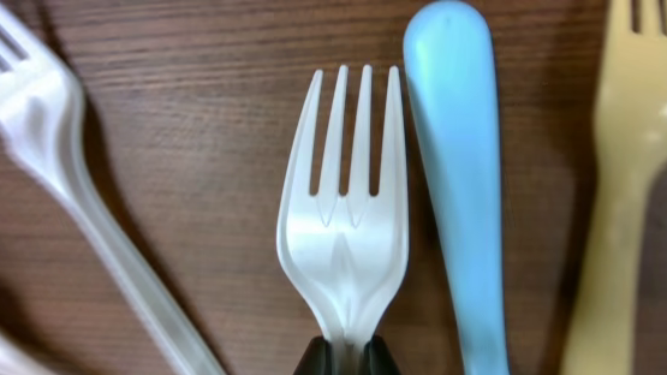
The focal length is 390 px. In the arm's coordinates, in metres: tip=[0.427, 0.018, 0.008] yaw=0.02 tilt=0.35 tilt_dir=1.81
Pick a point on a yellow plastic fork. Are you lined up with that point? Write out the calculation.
Yellow plastic fork: at (656, 76)
Spot straight below the gripper: (353, 323)
Offset right in the image ≈ 0.071 m
Offset up in the image ≈ 0.068 m
Image right, in the arm's axes = (cos(yaw), sin(yaw)) = (cos(0.02), sin(0.02)) = (1.000, 0.020)
Image up, in the arm's axes = (-sin(yaw), cos(yaw)) = (-0.020, 1.000)
Move = offset right * image right + offset up * image up = 0.071 * (1.000, 0.020) + 0.068 * (-0.020, 1.000) = (0.070, 0.069) m
New position = tip + move = (0.427, 0.018) + (0.070, 0.069) = (0.497, 0.087) m
Distance to move = sqrt(0.070^2 + 0.069^2) = 0.098 m
Lined up (within 0.02 m)? 0.098 >= 0.02, so no
